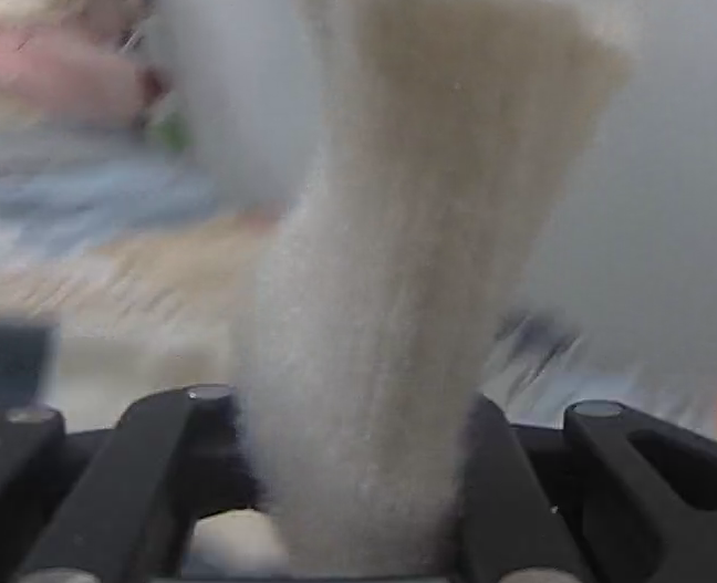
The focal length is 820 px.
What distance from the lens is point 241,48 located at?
1.783 metres

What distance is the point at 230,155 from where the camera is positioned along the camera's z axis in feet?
6.077

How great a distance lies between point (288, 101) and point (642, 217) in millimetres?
799

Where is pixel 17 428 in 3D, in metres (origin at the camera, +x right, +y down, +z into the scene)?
(-0.038, 0.016, 0.085)

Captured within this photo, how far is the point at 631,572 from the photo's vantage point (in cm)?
7.3

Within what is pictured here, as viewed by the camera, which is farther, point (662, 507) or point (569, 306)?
point (569, 306)

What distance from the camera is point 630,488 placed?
78 millimetres

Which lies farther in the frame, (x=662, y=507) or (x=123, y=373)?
(x=123, y=373)

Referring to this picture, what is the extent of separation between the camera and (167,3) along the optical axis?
1.849 m

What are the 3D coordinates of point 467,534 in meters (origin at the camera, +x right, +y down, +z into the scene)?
(0.010, 0.022, 0.070)

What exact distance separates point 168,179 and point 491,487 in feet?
2.842

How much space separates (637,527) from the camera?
0.073 meters

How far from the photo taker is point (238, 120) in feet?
5.988

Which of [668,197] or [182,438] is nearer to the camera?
[182,438]

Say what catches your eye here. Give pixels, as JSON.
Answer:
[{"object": "towel", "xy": [401, 227]}]

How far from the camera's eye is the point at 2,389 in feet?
1.403

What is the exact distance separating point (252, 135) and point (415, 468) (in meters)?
1.787

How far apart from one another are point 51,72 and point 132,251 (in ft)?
3.418
